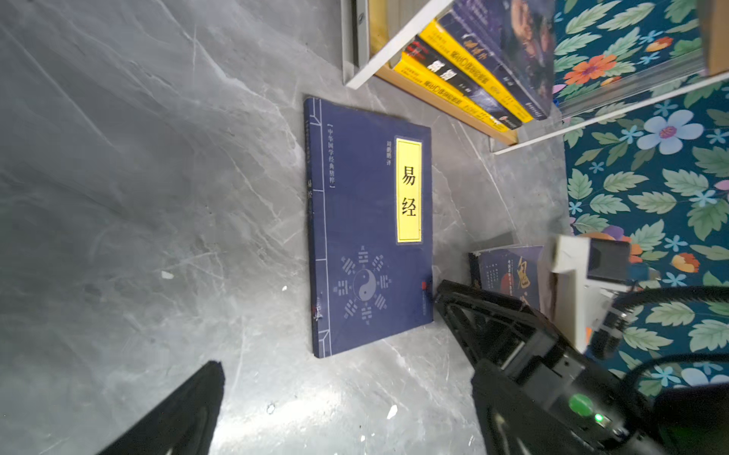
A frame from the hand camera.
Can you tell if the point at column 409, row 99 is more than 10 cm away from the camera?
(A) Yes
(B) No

A

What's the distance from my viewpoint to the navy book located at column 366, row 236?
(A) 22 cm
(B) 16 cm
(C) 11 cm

A

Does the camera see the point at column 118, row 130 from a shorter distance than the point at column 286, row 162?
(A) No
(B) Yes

B

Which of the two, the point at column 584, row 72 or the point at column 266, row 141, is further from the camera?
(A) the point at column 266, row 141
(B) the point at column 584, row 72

B

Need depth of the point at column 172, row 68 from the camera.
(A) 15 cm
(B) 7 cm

A

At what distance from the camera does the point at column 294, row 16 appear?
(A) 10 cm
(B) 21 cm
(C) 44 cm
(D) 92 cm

B

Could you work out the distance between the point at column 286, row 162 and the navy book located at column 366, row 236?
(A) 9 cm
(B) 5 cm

A

